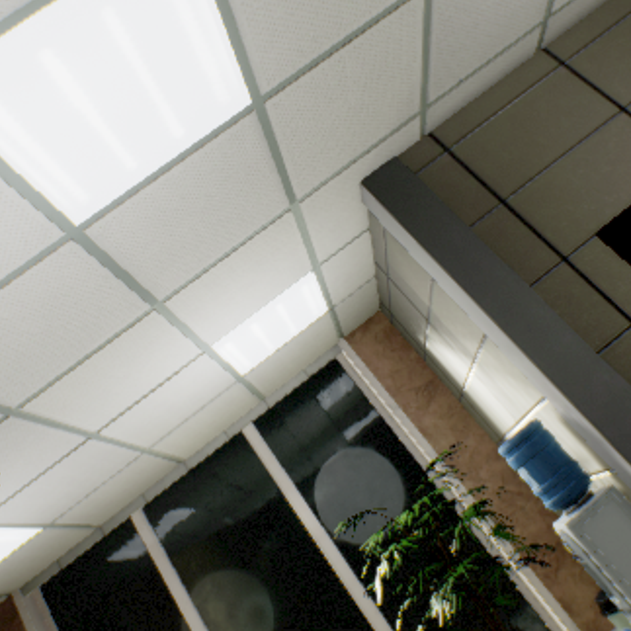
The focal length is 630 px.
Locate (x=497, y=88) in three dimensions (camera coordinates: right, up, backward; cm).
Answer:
(121, 153, -410)

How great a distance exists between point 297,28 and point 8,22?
1192 mm

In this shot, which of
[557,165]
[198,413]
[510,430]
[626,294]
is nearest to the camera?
[626,294]

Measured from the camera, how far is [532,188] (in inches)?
152

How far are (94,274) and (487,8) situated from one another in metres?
2.54

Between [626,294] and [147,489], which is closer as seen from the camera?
[626,294]

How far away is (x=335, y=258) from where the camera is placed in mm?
4740

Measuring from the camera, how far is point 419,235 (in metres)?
3.82

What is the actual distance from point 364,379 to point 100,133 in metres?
4.53

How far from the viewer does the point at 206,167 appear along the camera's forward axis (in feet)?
9.46

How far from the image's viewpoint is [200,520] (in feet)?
20.9

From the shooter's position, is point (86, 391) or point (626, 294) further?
point (86, 391)

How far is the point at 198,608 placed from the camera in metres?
6.14

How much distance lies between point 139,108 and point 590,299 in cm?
266

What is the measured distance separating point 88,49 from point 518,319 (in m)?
2.65

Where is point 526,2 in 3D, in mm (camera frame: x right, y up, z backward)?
(1234, 1840, -3537)

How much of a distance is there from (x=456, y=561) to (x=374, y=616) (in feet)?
3.04

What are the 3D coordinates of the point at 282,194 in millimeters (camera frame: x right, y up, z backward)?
(-193, 706, -3513)

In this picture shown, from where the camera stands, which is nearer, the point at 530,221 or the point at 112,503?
the point at 530,221

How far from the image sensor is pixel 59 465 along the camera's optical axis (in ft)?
14.9

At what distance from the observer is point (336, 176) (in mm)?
3754

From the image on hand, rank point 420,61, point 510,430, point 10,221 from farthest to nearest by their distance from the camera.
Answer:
point 510,430
point 420,61
point 10,221

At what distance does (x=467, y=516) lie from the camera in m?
5.15
